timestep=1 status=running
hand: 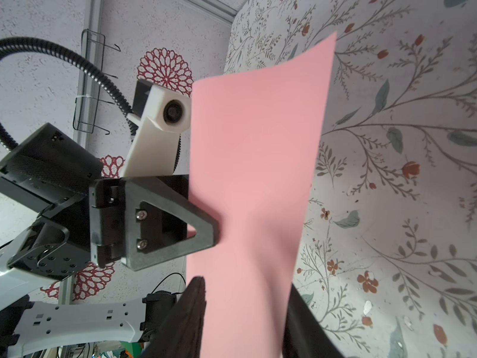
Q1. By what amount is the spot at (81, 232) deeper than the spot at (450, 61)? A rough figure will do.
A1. about 9 cm

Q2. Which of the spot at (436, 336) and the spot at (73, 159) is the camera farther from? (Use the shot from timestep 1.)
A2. the spot at (73, 159)

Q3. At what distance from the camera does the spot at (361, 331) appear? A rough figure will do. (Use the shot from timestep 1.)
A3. about 17 cm

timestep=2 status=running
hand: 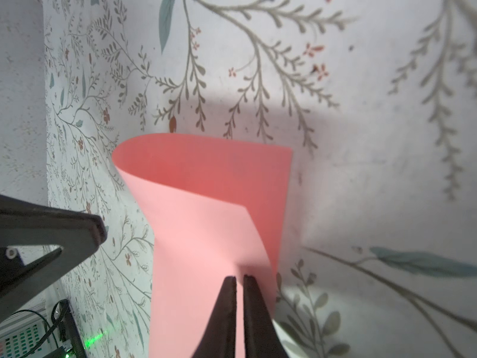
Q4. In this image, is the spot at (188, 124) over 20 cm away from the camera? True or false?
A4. false

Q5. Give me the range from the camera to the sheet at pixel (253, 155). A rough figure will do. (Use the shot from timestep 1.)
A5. about 9 cm

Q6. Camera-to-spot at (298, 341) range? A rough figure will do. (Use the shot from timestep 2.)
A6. about 9 cm

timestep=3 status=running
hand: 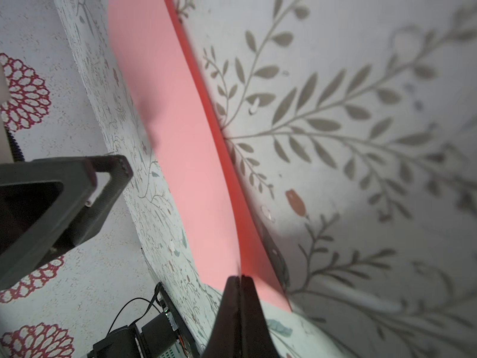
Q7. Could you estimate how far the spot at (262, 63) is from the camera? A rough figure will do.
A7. about 6 cm

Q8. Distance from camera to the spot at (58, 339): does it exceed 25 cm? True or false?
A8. true

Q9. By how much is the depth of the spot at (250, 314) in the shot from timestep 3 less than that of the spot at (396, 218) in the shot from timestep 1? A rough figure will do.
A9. 9 cm

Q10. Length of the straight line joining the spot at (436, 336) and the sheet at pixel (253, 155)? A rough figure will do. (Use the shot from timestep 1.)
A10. about 17 cm

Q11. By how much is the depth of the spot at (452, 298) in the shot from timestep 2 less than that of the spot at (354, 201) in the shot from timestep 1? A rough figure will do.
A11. 14 cm

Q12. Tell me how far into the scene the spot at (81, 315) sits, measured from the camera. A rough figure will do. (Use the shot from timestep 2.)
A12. about 33 cm

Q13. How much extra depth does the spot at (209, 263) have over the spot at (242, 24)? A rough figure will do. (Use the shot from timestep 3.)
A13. about 9 cm

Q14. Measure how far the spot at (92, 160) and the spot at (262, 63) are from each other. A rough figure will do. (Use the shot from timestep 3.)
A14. about 13 cm

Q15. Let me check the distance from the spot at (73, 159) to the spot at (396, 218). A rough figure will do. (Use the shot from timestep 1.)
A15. about 29 cm

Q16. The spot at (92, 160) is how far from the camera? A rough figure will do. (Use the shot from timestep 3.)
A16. about 14 cm

